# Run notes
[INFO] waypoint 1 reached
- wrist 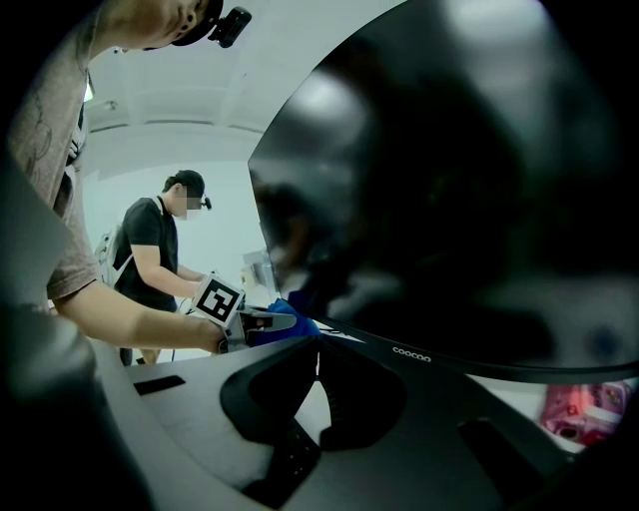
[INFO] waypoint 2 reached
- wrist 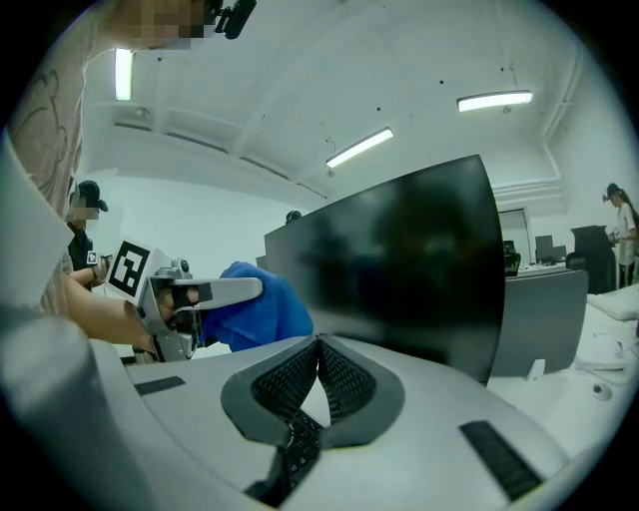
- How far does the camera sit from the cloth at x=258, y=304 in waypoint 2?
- About 0.179 m from the camera.
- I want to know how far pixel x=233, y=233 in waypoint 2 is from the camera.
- Its depth is about 2.135 m.
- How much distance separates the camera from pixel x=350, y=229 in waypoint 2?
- 0.286 m from the camera.
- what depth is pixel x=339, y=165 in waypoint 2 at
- About 3.075 m from the camera.
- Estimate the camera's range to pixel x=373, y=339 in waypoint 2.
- 0.260 m, roughly.
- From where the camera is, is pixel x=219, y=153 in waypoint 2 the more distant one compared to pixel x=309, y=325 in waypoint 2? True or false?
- true
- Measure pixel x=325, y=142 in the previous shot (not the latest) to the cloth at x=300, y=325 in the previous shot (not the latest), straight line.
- Straight line: 0.334 m.
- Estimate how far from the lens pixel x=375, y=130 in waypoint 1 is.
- I'd say 0.101 m.
